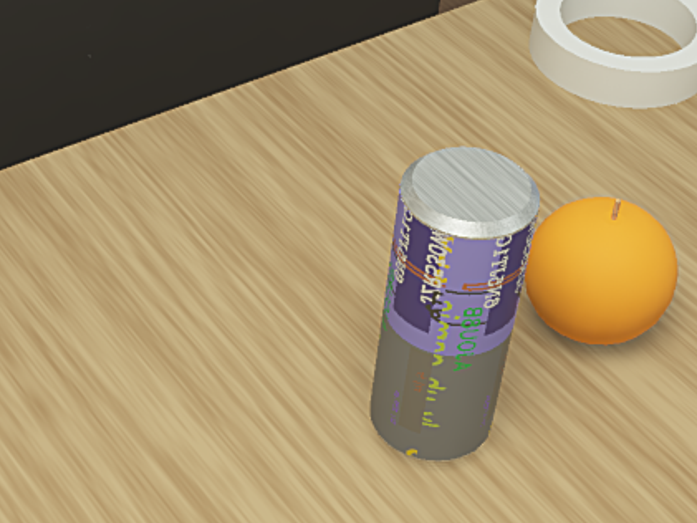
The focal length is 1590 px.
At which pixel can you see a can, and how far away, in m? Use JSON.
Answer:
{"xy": [451, 300], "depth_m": 0.611}

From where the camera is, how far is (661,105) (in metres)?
0.883

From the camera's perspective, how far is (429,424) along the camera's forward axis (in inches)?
25.89

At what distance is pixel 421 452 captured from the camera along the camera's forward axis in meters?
0.670

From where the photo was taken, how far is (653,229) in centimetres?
71.3

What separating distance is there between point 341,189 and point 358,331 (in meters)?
0.103

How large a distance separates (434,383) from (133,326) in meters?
0.157

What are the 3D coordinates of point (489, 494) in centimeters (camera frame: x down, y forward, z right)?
(9.7, 66.8, 5.9)

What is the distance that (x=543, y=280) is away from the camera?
2.335 ft

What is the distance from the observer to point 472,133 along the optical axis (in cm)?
85.2

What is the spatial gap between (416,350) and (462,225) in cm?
6.7

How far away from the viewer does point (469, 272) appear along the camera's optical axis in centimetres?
60.0

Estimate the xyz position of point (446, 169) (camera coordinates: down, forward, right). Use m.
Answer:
(-0.035, 0.611, 0.037)

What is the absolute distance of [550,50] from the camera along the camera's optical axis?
0.886m
